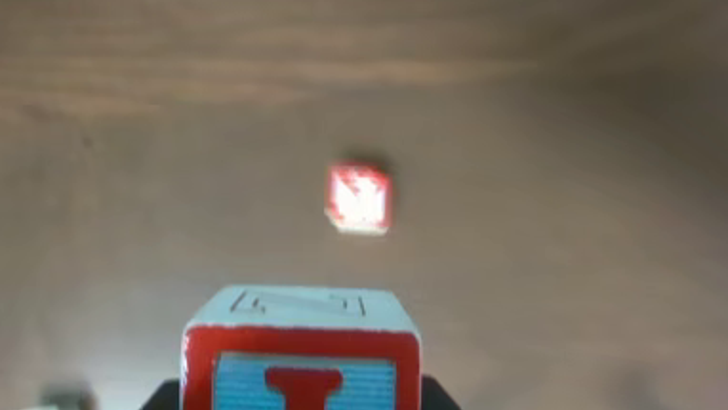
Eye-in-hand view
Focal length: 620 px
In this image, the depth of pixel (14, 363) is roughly 14 in.
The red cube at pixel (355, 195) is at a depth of 14 in.
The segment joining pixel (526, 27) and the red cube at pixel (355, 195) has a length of 6 in.
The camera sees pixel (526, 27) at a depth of 16 in.
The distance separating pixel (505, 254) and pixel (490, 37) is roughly 6 in.
